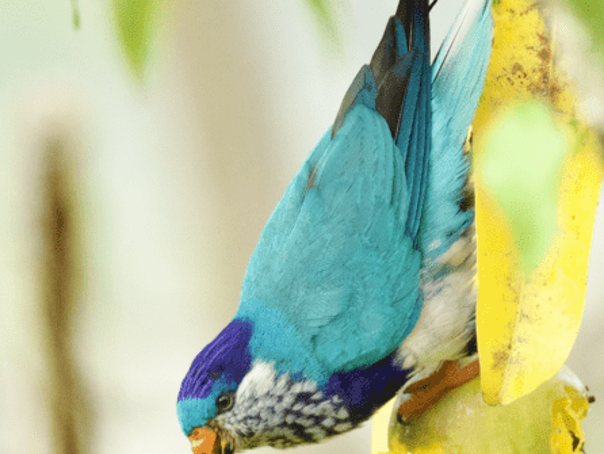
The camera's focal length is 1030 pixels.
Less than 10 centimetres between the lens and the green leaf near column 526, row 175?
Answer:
No.
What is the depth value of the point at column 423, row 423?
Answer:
Approx. 29.5 centimetres.
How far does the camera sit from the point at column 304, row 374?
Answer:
Approx. 31.0 centimetres.
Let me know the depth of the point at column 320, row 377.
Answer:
Approx. 31.1 centimetres.
